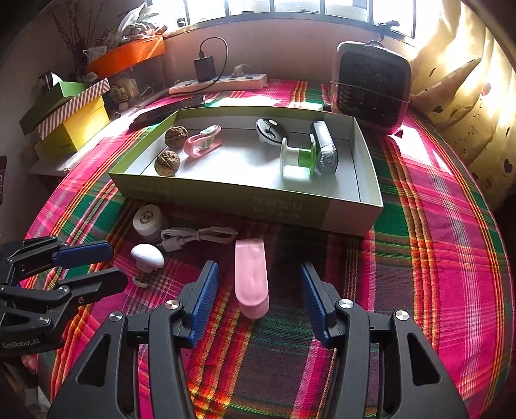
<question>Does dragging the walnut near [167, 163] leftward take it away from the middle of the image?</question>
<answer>Yes.</answer>
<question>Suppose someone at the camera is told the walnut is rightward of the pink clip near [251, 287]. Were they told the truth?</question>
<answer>No.</answer>
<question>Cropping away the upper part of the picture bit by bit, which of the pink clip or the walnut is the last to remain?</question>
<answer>The pink clip.</answer>
